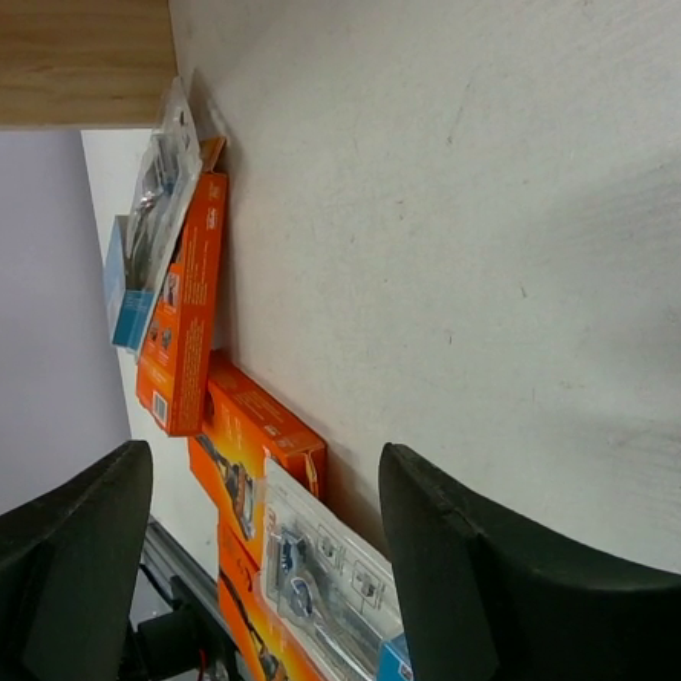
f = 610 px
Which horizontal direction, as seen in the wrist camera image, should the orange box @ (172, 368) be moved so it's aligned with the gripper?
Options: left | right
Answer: right
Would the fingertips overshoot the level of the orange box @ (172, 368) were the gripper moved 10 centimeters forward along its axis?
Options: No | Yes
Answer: No
